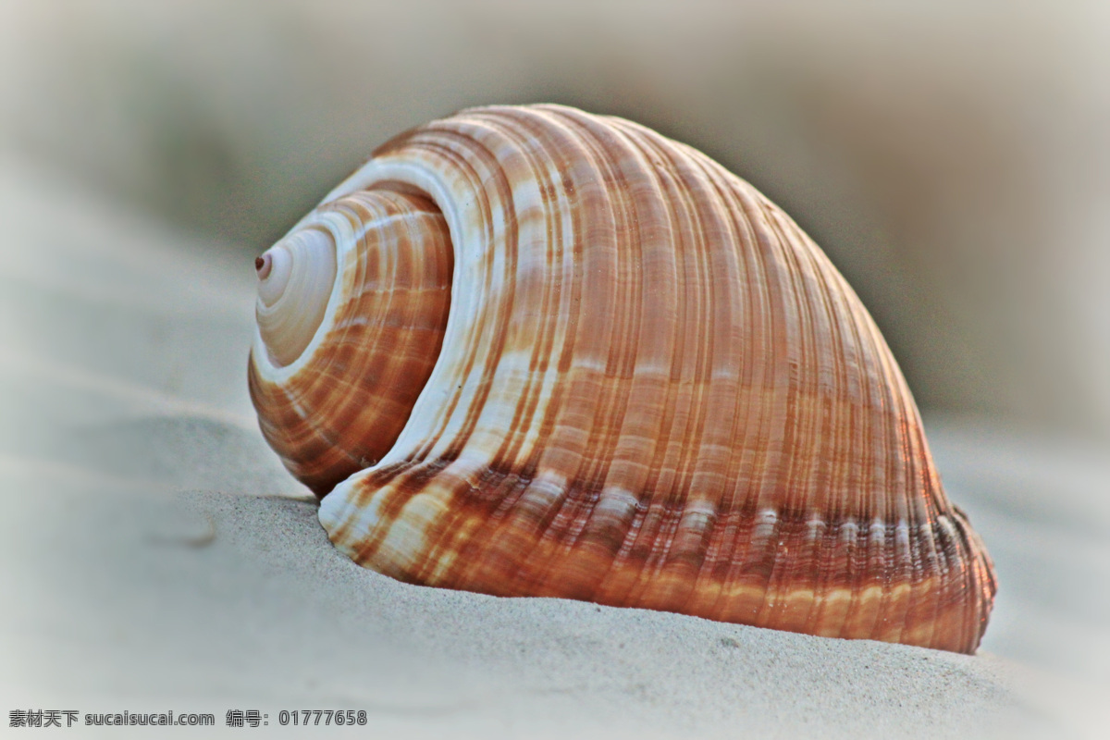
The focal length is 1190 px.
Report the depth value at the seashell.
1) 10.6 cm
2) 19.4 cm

1

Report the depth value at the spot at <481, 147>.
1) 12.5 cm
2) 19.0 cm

1

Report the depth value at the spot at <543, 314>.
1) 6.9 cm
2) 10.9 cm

2

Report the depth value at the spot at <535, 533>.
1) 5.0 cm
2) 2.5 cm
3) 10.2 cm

3

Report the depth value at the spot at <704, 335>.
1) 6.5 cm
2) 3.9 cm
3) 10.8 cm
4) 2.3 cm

3

